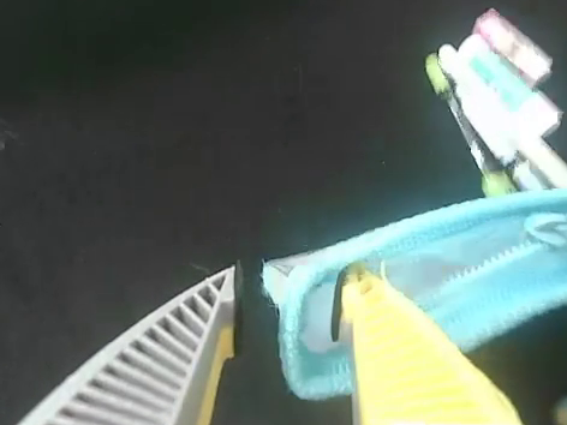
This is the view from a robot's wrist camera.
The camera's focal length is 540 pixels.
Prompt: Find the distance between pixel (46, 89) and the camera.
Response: about 40.4 cm

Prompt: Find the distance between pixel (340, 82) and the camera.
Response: about 38.3 cm

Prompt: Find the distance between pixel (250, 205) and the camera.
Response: about 35.7 cm

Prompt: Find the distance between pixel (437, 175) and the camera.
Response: about 35.1 cm

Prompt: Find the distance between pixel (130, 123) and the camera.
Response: about 38.7 cm

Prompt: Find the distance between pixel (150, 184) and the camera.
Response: about 37.0 cm

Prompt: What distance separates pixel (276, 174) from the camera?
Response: about 36.3 cm

